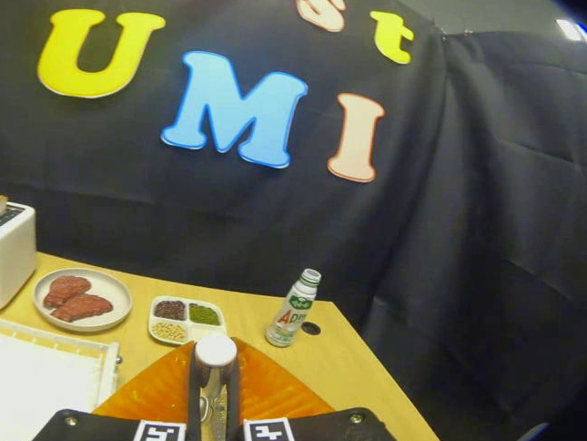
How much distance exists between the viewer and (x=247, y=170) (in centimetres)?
78.3

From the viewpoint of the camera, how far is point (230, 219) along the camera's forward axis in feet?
2.612

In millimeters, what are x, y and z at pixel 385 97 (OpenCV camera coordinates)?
(336, -467, 902)

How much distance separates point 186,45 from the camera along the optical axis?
0.621m

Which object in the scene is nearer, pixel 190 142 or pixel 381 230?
pixel 190 142

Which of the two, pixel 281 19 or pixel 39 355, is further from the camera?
pixel 281 19

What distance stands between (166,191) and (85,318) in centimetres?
41.9

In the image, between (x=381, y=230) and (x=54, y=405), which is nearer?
(x=54, y=405)

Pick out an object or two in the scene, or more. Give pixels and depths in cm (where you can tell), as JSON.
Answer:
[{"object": "metal spoon", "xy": [216, 384]}, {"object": "wooden table", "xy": [355, 378], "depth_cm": 51.5}, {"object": "small bottle", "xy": [292, 308], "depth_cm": 52.6}, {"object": "orange ribbed basket", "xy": [268, 387]}]

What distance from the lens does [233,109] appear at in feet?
2.374

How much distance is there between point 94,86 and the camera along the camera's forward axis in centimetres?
55.2

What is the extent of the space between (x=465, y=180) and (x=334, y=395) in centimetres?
86.0

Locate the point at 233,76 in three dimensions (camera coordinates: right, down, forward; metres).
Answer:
(-0.136, -0.442, 0.698)

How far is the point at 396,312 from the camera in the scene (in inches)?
38.57

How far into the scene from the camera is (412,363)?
0.880 metres

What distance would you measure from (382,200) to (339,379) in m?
0.665

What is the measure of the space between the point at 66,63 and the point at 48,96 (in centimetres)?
11.4

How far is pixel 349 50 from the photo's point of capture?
2.666ft
